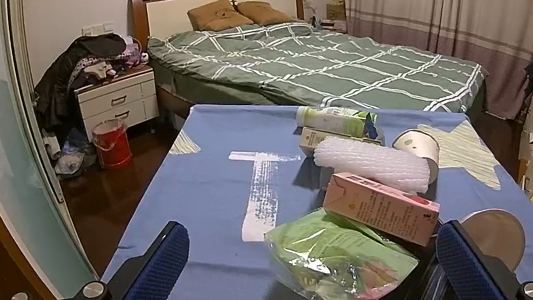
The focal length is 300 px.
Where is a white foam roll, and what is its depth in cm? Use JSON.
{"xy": [373, 170], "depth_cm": 36.1}
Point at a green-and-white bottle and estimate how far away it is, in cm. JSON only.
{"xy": [336, 118], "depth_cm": 55.9}
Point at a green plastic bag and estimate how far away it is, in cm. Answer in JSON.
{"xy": [341, 262], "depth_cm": 24.1}
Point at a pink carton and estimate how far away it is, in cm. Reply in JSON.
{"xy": [383, 215], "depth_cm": 30.3}
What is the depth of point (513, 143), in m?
2.280
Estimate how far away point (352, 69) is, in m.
1.705
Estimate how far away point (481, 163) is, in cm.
51.8
